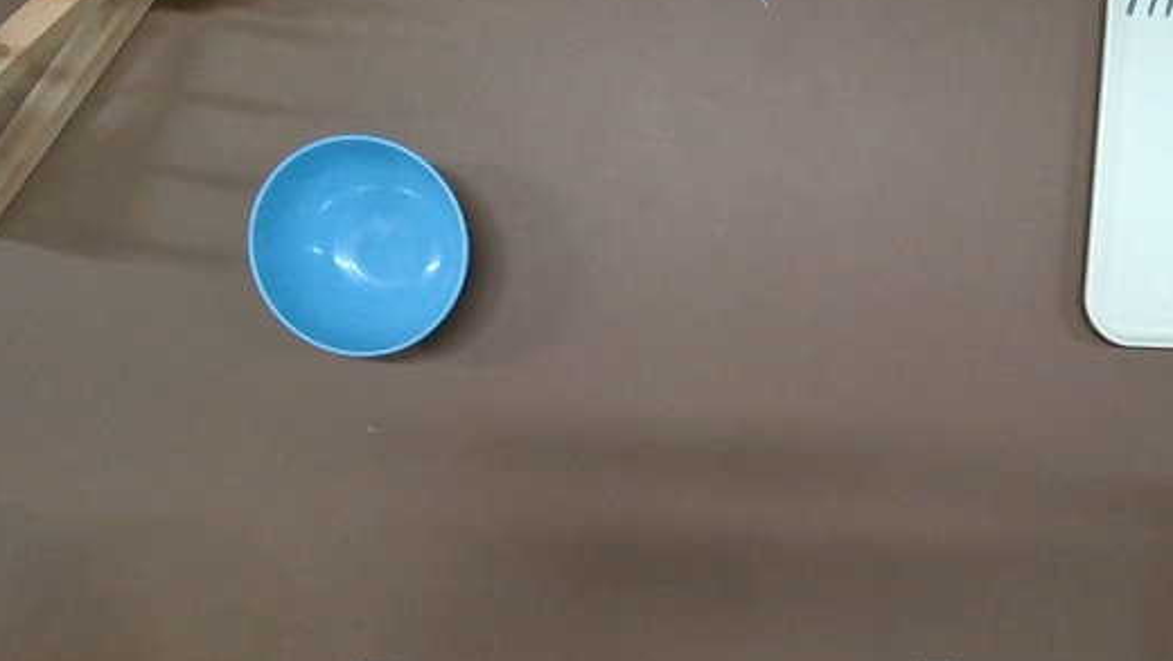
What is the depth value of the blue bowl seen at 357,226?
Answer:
about 56.6 centimeters
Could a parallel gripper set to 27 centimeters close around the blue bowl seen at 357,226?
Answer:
yes
